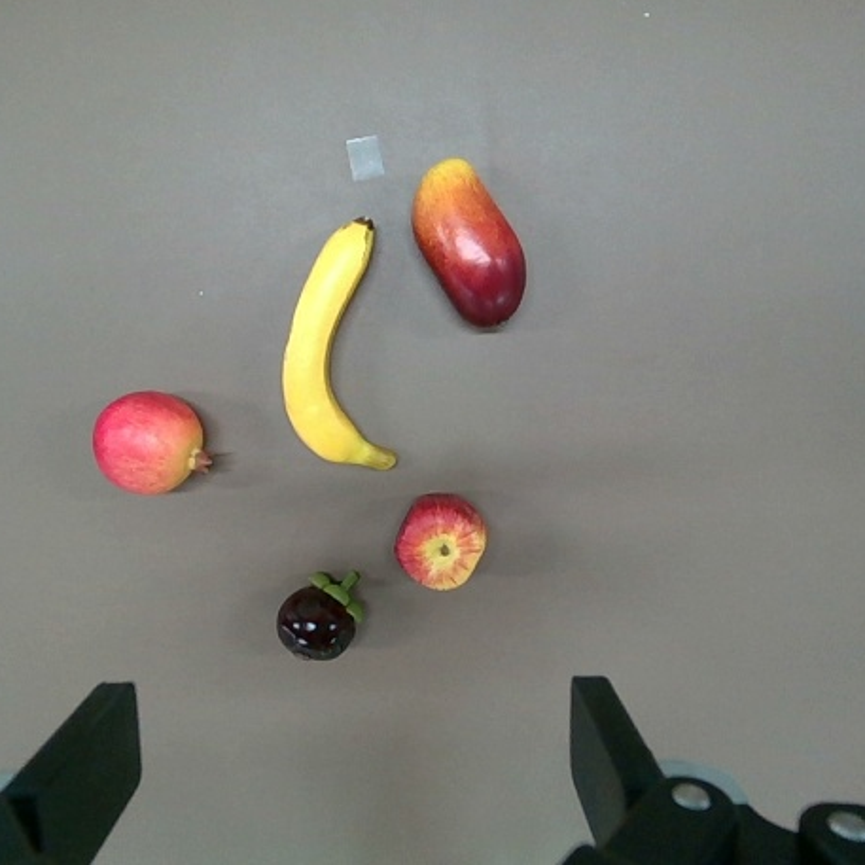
At what distance from the camera does the apple located at column 443, row 534 appear (millimeters)? Roughly 531 millimetres
Gripper-to-banana located at column 317, row 415 alignment offset, please. (Unit: millimeters) 56 millimetres to the left and 31 millimetres up
Sideways distance, fingertips to the apple located at column 443, row 534 (millimeters)? 37 millimetres to the right
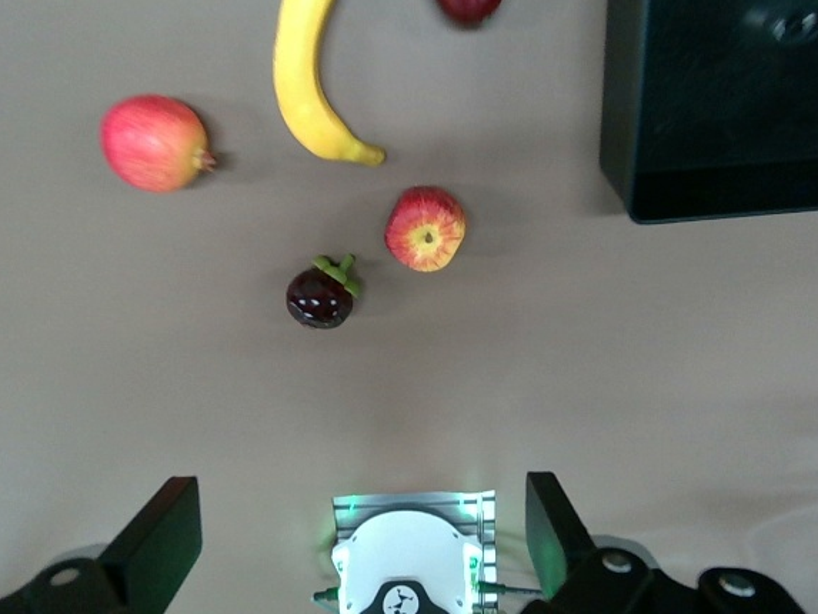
At what distance from the camera does the apple located at column 427, row 224 appear (millimeters)? Roughly 449 millimetres
Gripper-to-pink-red round fruit located at column 154, row 136 alignment offset, please. (Unit: millimeters) 176 millimetres to the left and 146 millimetres up
Sideways distance, fingertips to the apple located at column 427, row 224 (millimeters)? 31 millimetres to the right
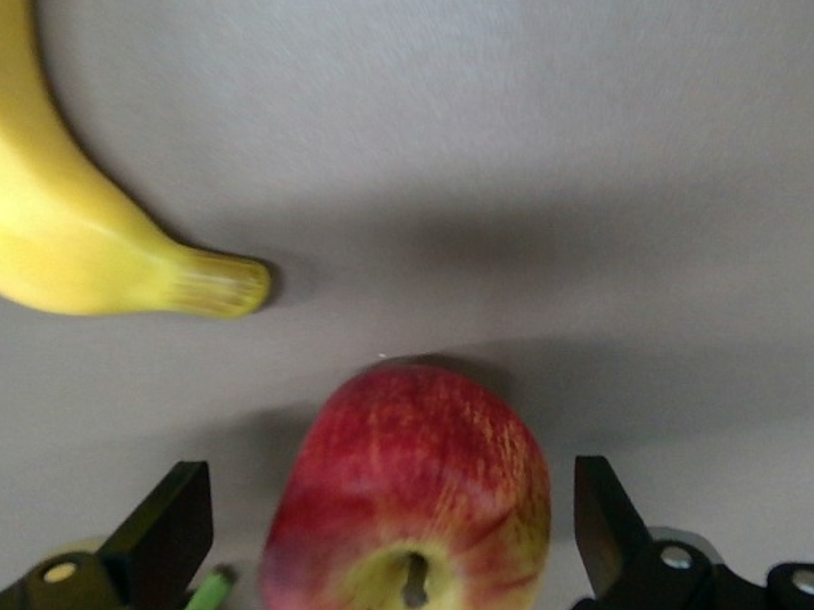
At what distance from the camera does the apple located at column 414, row 510 appear (millimeters)? Roughly 128 millimetres
Gripper-to-banana located at column 21, row 212 alignment offset, please. (Unit: millimeters) 88 millimetres to the left and 70 millimetres up
Sideways distance, fingertips to the apple located at column 414, row 510 (millimeters)? 6 millimetres to the right
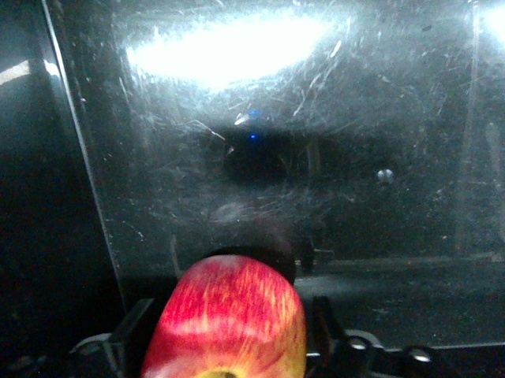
At what distance from the camera does the apple located at column 232, row 320 appear (millimeters)? Roughly 120 millimetres
